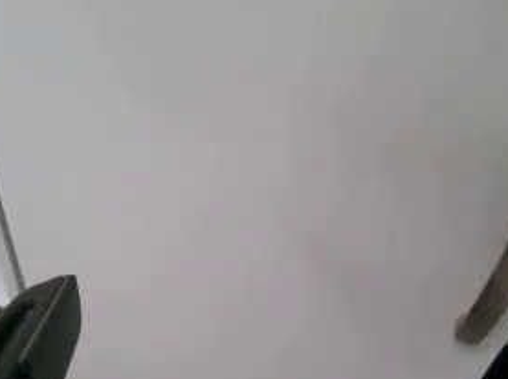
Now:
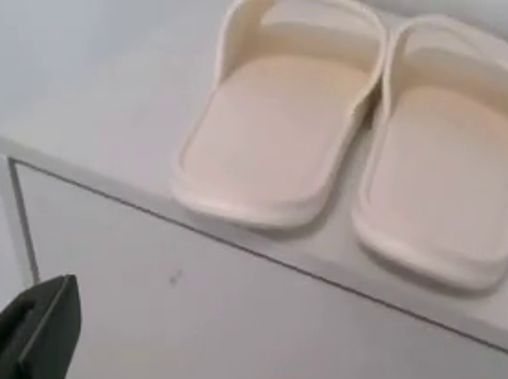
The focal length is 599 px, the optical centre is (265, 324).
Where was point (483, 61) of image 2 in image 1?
out of view
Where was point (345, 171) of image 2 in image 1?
out of view
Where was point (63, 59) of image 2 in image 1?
out of view
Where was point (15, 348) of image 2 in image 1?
on the gripper
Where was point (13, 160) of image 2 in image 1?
out of view
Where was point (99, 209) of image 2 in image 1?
out of view
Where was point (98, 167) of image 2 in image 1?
out of view
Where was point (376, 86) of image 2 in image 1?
out of view
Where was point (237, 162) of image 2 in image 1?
out of view
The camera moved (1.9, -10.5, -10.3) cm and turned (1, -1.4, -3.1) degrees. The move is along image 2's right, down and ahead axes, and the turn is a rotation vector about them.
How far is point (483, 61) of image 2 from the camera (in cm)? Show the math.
Match in image 1: out of view, so can't triangulate
Depth ~ 32.0 cm
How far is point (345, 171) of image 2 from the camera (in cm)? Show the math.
Match in image 1: out of view, so can't triangulate
Depth ~ 30.7 cm
